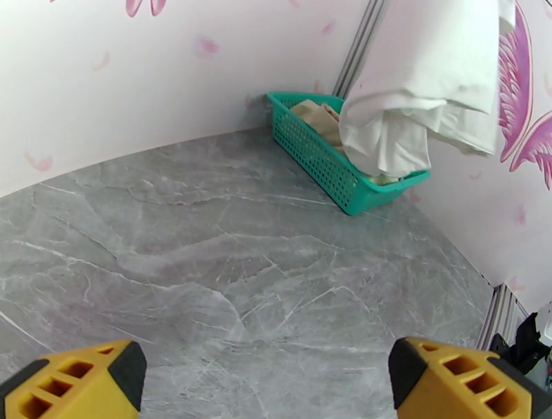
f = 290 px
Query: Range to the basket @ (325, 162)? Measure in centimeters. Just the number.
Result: 55.2
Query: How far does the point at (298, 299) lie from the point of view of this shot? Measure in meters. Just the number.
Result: 0.387
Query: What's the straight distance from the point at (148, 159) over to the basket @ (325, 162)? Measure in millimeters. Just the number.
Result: 338
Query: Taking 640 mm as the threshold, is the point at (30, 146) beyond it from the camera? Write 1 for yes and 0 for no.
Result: 0
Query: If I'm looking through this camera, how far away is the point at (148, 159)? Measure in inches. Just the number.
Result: 19.8
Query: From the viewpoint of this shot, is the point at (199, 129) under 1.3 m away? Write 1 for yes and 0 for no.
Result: 1
